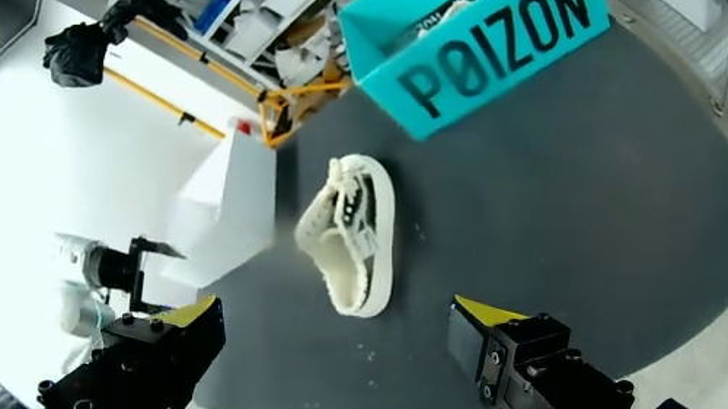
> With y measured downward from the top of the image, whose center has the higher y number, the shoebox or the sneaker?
The sneaker
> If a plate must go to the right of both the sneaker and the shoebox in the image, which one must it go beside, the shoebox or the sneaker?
The shoebox
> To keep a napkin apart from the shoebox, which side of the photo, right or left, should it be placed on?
Left
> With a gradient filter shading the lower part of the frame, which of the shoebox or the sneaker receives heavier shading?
The sneaker
